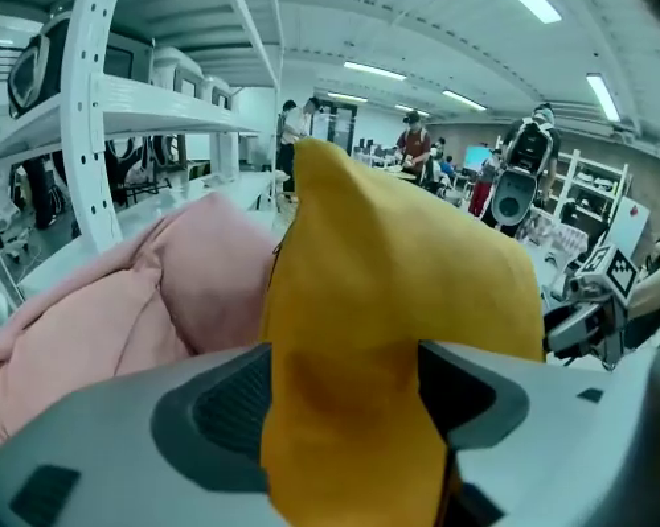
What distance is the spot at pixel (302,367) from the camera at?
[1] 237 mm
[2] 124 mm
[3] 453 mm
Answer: 2
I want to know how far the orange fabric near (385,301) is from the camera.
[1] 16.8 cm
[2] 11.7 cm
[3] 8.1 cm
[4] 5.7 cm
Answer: 2
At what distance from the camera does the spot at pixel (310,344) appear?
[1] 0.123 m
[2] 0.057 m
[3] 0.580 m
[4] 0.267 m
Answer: 1
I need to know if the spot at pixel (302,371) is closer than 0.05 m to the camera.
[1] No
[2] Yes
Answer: 1
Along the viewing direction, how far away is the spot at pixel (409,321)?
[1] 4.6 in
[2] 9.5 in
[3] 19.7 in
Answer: 1
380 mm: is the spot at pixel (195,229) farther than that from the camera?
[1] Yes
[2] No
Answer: 2
